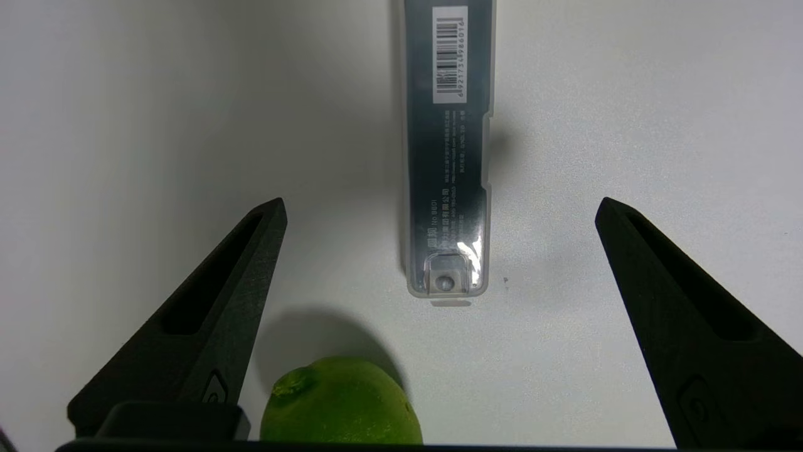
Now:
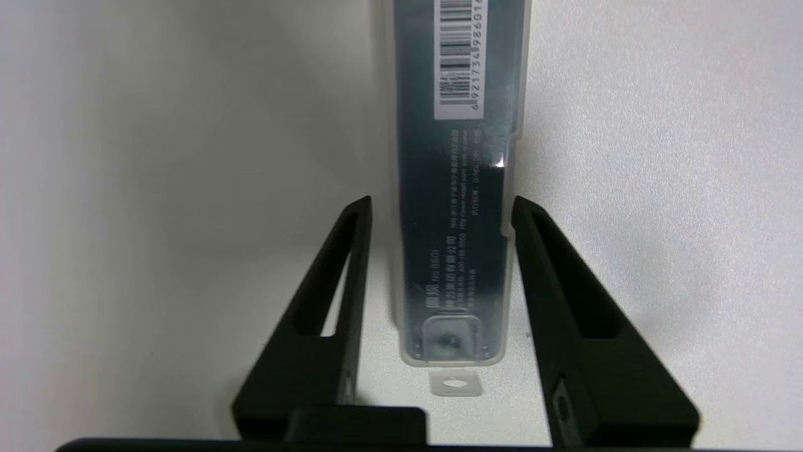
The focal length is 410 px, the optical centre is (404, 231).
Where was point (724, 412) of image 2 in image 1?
hidden
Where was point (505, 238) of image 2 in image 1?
[484, 190]
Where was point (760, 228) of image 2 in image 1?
[671, 191]
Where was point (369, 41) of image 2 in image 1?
[387, 52]
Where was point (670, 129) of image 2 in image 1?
[599, 116]
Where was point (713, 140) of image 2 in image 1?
[630, 125]
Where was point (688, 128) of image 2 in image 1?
[612, 116]
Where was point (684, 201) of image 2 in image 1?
[614, 170]
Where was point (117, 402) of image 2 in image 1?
hidden
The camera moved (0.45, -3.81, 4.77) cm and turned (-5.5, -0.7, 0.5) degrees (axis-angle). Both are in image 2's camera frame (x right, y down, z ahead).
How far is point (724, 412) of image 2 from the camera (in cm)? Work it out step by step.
Match in image 1: hidden, so can't triangulate
Depth ~ 17.5 cm
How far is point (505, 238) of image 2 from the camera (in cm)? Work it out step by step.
Match in image 1: (484, 190)
Lens distortion: small
Corrected for the turn = (484, 190) rotated by (5.5, 0.7, -0.5) degrees = (490, 149)
Disparity in y = 149 - 238 = -89 px
Pixels from centre = 149 - 231 = -82 px
Depth = (focal length * move down - pixels from centre * move ahead) / disparity = (410 * (-3.81) - (-82) * 4.77) / (-89) = (-1562.1 - (-391.14)) / (-89) = -1170.96 / (-89) = 13.2 cm
